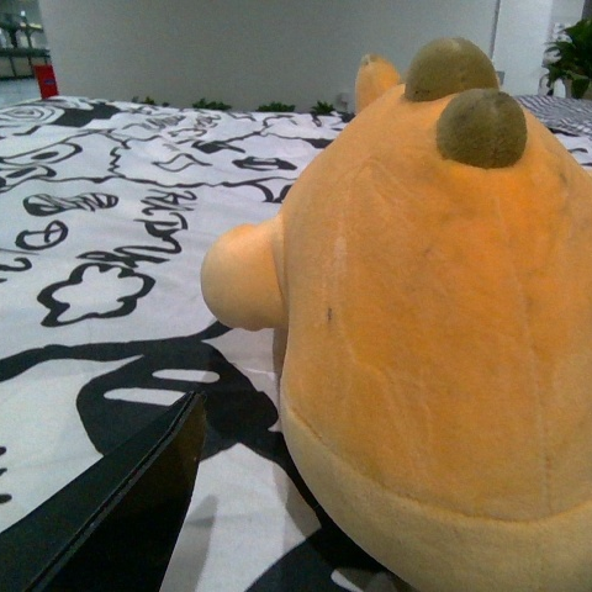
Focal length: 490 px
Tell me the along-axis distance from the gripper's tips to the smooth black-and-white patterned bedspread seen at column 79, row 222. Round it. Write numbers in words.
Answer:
Twelve inches
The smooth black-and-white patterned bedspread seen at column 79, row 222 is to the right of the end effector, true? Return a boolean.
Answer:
False
